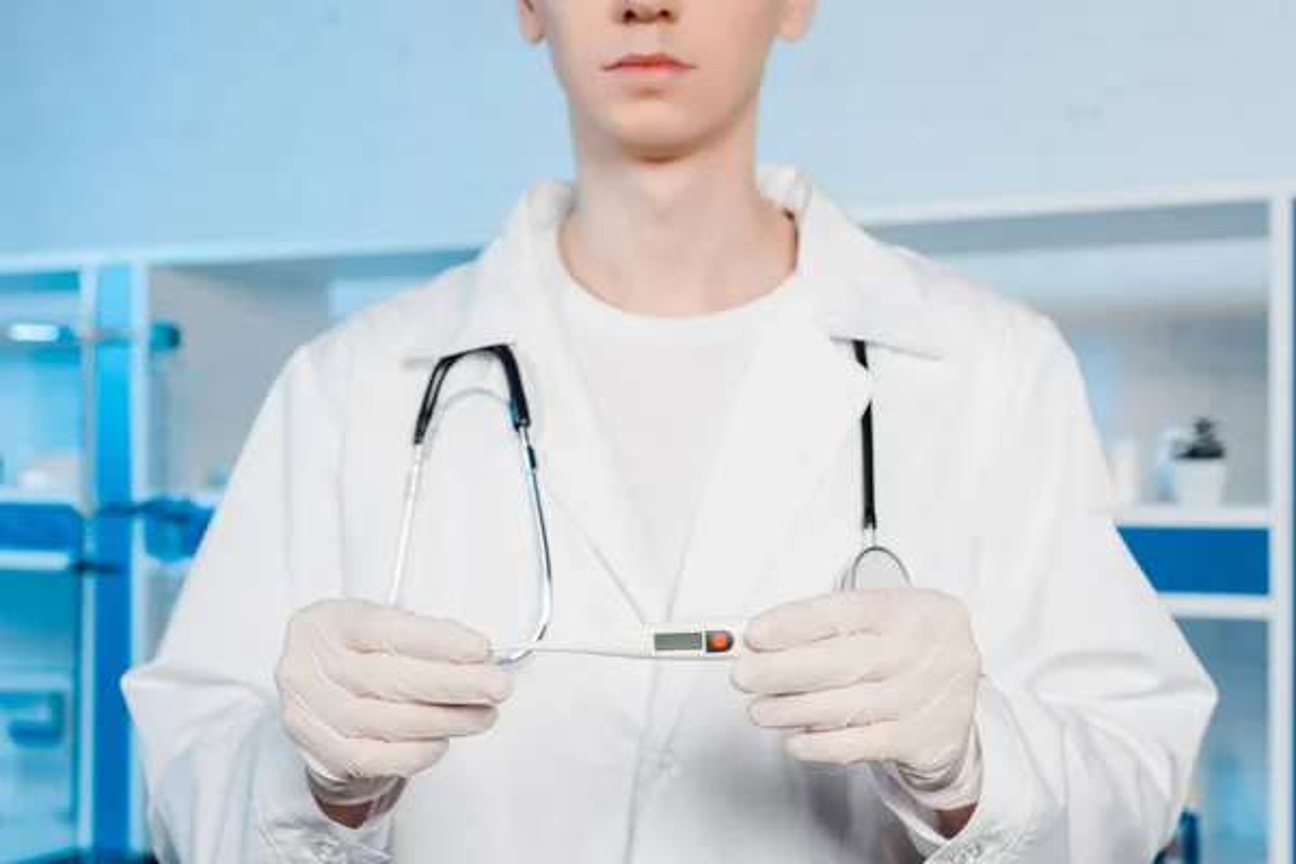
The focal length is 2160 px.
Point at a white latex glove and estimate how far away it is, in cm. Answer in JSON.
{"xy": [873, 685], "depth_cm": 92.7}
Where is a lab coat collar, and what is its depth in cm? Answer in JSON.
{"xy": [826, 275], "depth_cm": 116.6}
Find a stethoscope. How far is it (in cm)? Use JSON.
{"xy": [653, 636], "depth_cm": 92.7}
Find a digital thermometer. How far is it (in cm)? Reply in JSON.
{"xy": [651, 642], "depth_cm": 92.7}
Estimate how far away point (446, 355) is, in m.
1.156
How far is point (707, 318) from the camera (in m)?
1.158
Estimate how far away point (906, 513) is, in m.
1.108
